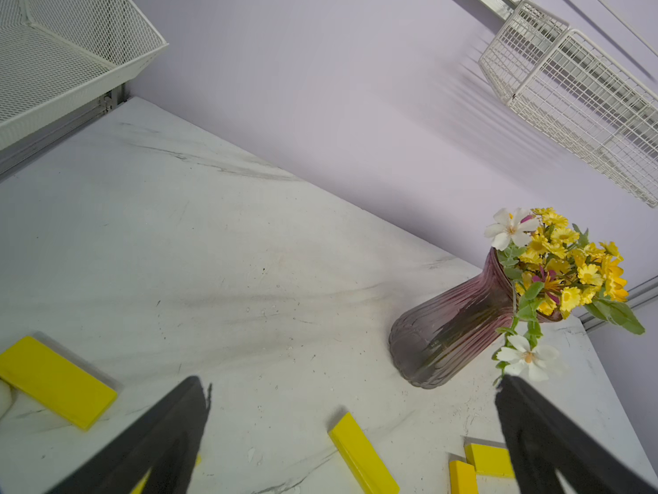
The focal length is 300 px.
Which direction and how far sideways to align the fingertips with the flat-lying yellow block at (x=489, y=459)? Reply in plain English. Approximately 18.3 cm to the right.
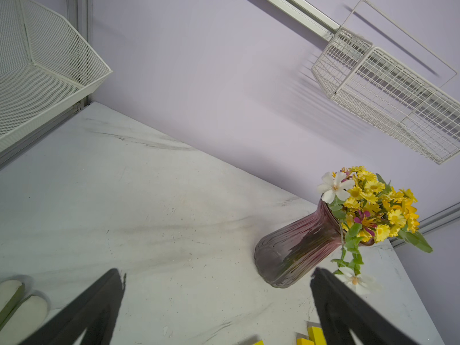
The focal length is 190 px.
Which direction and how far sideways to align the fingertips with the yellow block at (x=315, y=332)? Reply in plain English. Approximately 19.2 cm to the right.
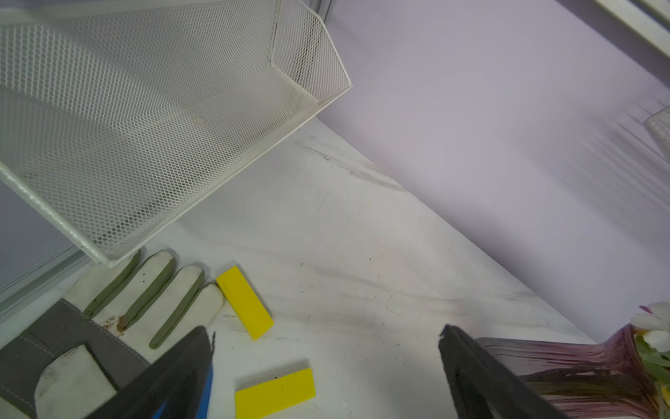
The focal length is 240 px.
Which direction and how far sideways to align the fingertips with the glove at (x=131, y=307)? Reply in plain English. Approximately 22.5 cm to the left.
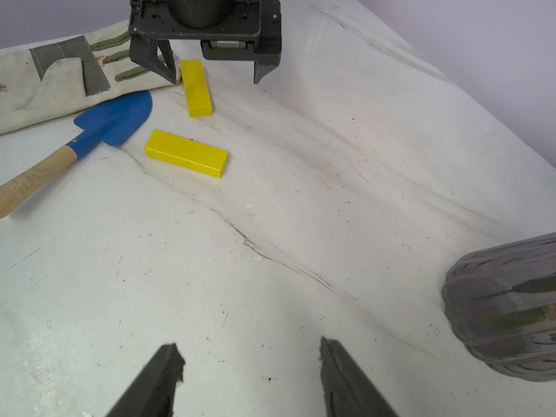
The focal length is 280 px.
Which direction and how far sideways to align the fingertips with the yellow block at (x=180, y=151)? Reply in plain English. Approximately 8.1 cm to the left.
